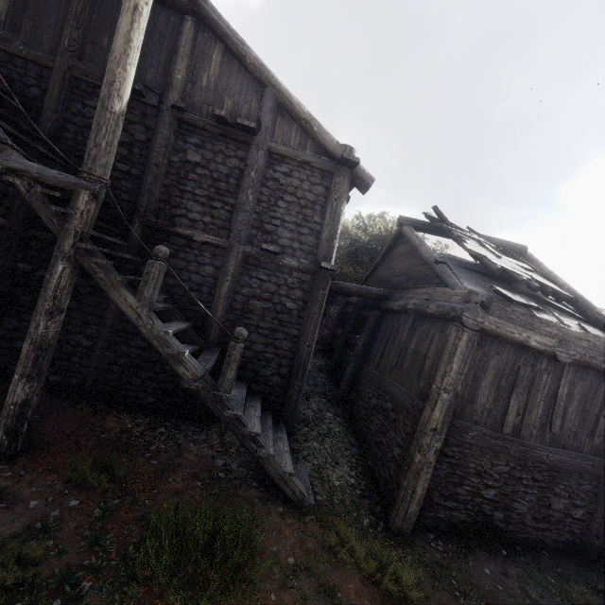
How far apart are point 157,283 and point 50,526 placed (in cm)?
400

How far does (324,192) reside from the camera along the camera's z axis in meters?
8.48

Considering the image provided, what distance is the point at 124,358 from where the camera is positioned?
7703mm

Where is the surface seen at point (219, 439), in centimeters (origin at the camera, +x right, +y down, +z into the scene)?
(-207, 343, 759)

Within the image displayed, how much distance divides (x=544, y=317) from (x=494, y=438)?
3.27 meters

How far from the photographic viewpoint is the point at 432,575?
560cm

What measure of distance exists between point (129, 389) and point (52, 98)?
727cm

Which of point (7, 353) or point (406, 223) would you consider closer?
point (7, 353)

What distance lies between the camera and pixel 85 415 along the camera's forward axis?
22.9 ft

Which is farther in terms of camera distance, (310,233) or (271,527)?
(310,233)

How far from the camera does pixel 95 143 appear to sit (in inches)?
216

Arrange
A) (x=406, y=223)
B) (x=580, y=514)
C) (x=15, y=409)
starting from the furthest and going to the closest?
(x=406, y=223) > (x=580, y=514) > (x=15, y=409)

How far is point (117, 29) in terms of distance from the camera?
5.54 meters

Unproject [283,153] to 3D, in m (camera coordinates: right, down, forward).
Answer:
(-0.52, -4.03, 8.19)

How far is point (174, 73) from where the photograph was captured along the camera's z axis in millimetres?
7648

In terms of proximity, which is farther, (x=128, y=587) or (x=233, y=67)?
(x=233, y=67)

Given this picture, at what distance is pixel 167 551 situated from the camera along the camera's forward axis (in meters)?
4.27

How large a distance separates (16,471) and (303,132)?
962 cm

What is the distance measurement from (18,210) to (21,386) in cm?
440

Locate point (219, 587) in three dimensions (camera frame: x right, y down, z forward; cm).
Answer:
(-118, 407, 432)

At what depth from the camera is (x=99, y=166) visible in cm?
553

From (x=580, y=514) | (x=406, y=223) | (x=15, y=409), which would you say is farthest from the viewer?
(x=406, y=223)

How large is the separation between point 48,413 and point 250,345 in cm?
468
